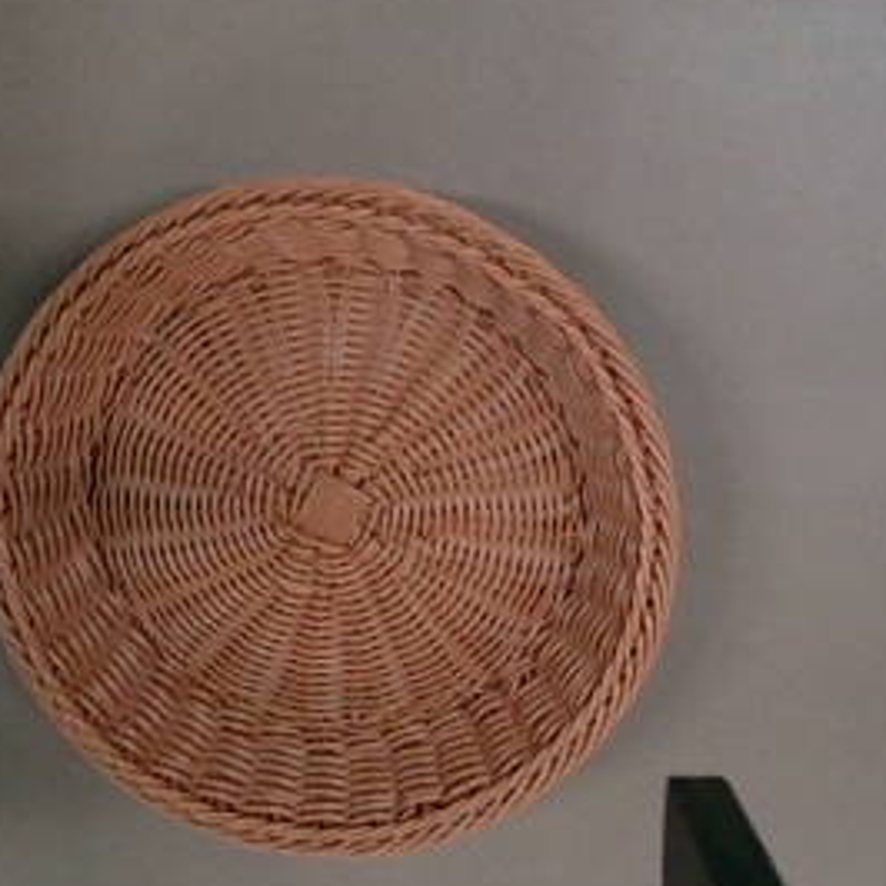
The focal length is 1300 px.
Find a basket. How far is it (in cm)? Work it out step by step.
Pixel: (328, 497)
Endpoints: (326, 181), (326, 851)
Size in the image = 851 - 181 = 670 px
Actual size: about 28.9 cm
Depth = focal length * actual size / size in the image = 1300 * 28.9 / 670 = 56.1 cm
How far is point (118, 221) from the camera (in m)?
0.56
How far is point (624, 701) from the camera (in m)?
0.54
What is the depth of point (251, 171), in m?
0.56
